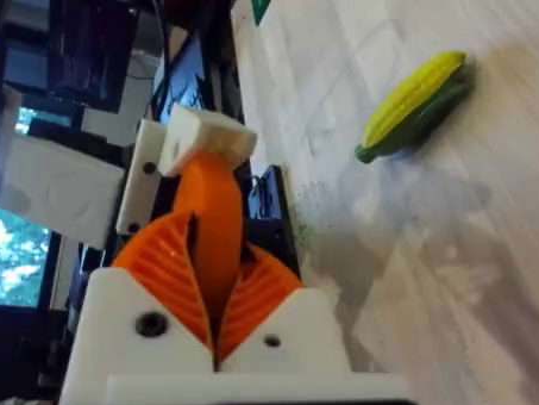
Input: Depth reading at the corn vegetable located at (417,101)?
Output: 282 millimetres
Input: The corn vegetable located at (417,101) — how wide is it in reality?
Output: 39 millimetres
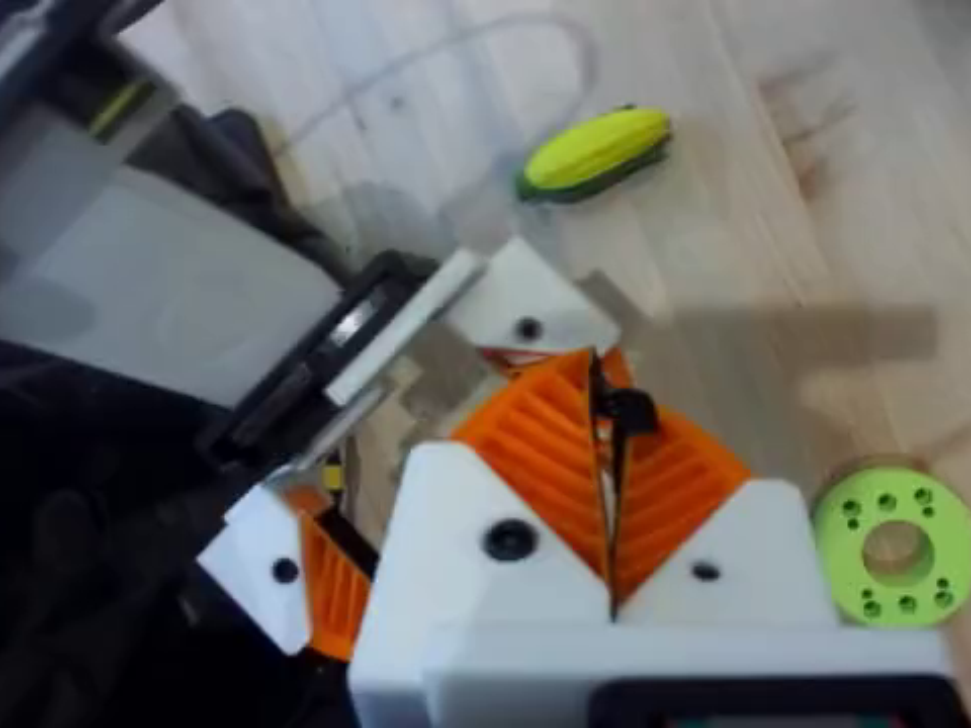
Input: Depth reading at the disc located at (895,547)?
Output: 419 millimetres
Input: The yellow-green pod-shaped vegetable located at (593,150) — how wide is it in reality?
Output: 39 millimetres
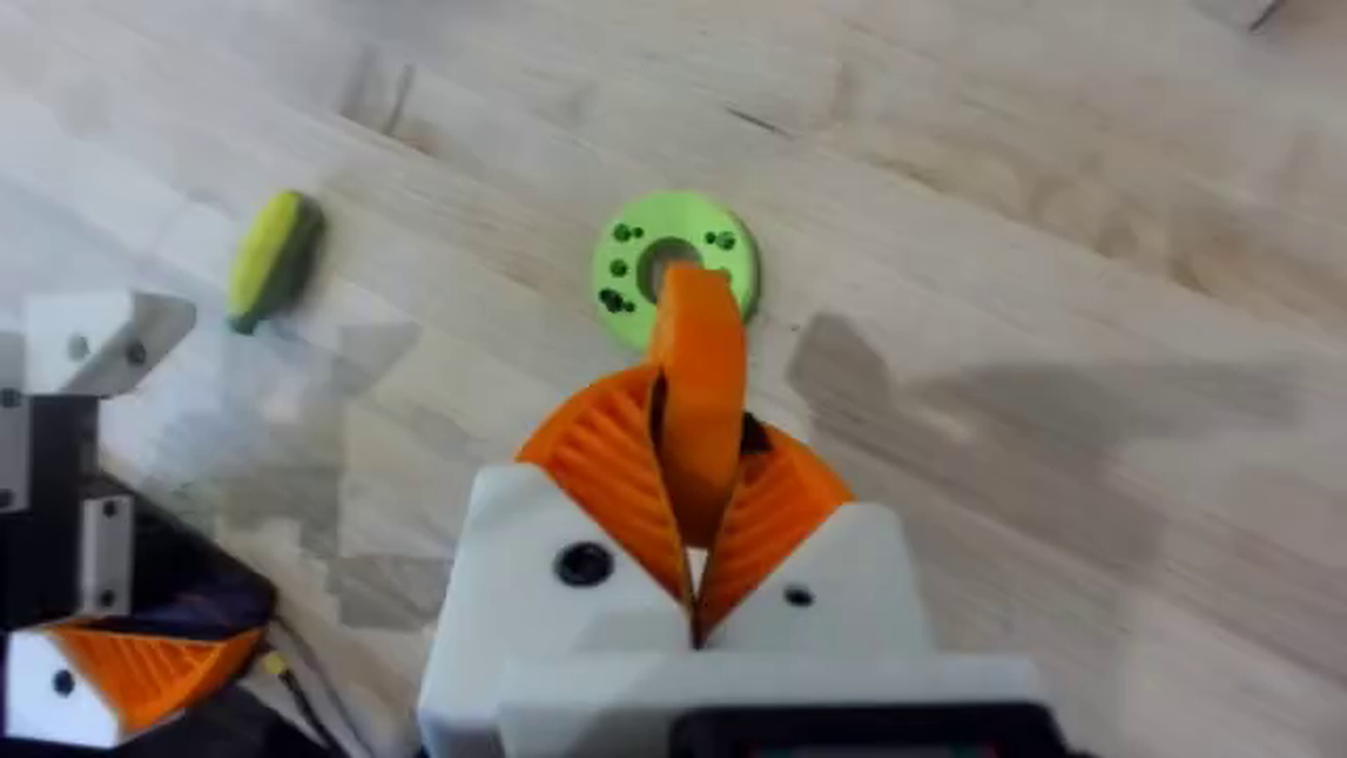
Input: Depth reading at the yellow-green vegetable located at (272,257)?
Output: 463 millimetres
